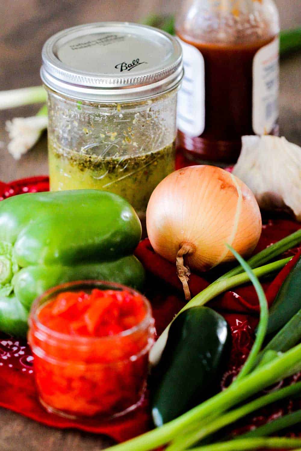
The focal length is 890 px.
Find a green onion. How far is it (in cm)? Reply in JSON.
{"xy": [210, 296], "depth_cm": 48.2}
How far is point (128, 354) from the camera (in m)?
0.414
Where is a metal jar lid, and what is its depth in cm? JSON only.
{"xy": [111, 61], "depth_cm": 53.1}
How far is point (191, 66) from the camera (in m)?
0.617
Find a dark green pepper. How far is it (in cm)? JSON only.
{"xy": [189, 363], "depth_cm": 42.1}
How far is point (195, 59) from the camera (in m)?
0.612
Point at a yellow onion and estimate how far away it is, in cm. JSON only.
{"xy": [202, 219], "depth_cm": 48.8}
